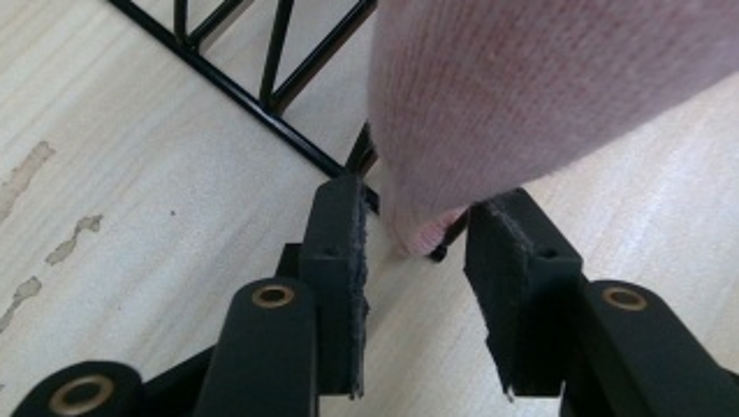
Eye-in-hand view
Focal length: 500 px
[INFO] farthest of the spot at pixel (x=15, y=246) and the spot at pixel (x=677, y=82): The spot at pixel (x=15, y=246)
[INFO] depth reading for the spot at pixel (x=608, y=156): 149 millimetres
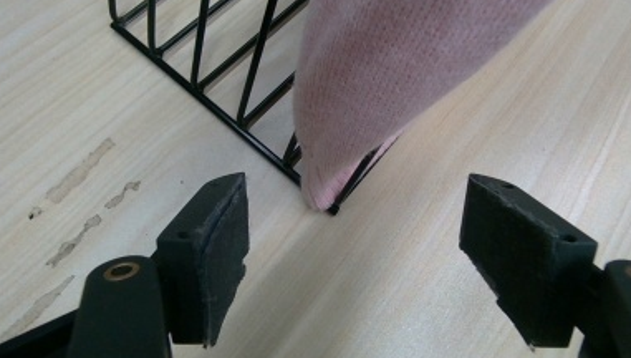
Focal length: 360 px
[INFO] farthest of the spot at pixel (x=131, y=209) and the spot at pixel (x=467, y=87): The spot at pixel (x=467, y=87)
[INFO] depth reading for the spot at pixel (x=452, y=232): 176 millimetres
